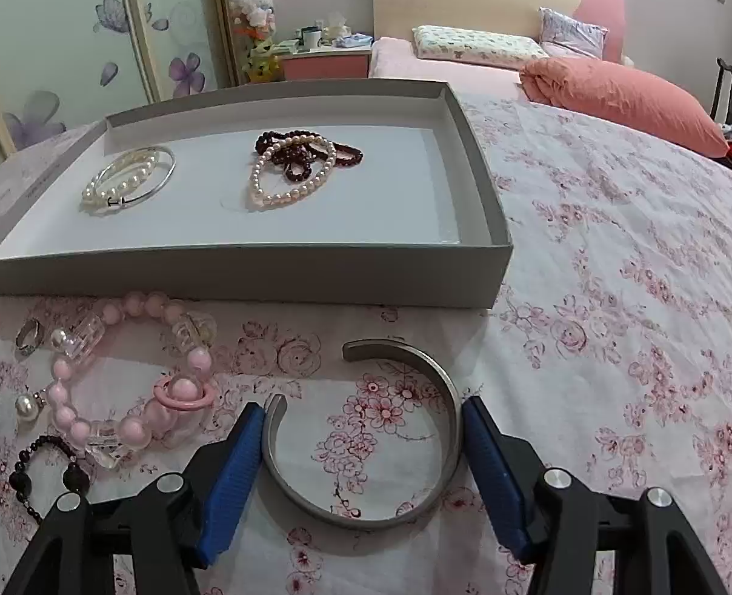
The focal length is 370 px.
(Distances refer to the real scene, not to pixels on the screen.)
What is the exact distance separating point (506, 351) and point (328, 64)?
192.9 cm

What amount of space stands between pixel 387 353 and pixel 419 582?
0.268 feet

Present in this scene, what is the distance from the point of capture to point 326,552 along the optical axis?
3.65 inches

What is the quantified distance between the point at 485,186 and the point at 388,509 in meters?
0.142

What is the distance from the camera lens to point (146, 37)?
42.14 inches

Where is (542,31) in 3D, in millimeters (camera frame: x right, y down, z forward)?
(972, -1491, 1511)

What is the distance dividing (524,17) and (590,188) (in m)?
2.095

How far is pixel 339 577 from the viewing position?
0.087m

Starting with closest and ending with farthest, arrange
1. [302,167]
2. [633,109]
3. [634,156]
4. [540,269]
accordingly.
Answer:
[540,269], [302,167], [634,156], [633,109]

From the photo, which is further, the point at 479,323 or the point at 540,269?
the point at 540,269

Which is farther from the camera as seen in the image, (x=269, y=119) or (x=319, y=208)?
(x=269, y=119)

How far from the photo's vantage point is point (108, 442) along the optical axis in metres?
0.111

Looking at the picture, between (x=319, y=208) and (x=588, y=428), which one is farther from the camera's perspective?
(x=319, y=208)

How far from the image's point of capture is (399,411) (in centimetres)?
12.4

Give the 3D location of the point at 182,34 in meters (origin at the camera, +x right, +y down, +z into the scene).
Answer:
(-0.884, -1.290, 1.321)

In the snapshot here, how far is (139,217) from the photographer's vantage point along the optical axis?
0.670 feet

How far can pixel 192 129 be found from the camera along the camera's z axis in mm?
280

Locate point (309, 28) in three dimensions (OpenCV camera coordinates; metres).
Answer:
(-0.312, -1.510, 1.677)

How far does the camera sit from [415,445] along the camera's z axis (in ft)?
0.380

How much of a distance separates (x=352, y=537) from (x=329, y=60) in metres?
1.982

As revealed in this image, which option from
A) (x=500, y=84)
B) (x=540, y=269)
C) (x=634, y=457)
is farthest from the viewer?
(x=500, y=84)

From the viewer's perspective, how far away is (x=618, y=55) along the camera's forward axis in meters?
1.485

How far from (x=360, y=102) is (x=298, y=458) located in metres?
0.264
